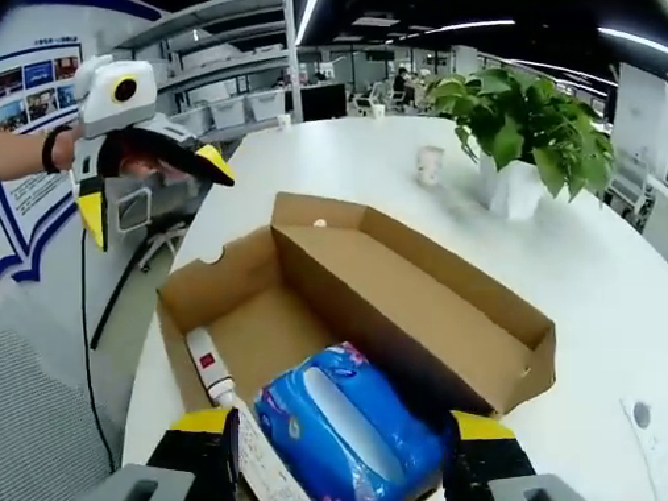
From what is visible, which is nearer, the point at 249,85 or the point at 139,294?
the point at 139,294

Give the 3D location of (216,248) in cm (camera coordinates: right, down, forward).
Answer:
(-20.3, -0.7, 45.6)

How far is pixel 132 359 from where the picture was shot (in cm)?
111.6

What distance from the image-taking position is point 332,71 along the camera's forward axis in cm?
503.5

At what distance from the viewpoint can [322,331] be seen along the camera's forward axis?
294 millimetres

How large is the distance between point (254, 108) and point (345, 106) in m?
0.986

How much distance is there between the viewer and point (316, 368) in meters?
0.199

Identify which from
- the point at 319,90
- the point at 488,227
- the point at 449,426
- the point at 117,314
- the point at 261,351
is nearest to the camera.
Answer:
the point at 449,426

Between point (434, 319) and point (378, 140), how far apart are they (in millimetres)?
897

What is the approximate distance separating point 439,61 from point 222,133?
5.541m

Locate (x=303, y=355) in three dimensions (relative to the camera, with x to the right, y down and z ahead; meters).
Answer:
(-0.032, 0.107, 0.270)

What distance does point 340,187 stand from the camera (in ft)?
2.018

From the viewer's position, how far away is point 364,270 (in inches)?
10.64

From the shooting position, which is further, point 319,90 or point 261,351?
point 319,90

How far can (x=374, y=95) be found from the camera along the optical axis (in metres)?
4.936

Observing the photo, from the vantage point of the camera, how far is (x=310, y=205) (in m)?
0.349

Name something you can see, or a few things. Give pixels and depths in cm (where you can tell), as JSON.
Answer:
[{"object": "box", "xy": [353, 314], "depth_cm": 23.8}, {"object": "flat white carton", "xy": [281, 485], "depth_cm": 12.1}, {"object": "white table", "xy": [643, 301]}, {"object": "blue soft pack", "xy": [340, 433], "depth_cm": 15.1}, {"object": "small white bottle", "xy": [207, 365], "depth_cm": 23.3}]

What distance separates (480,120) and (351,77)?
5.941 metres
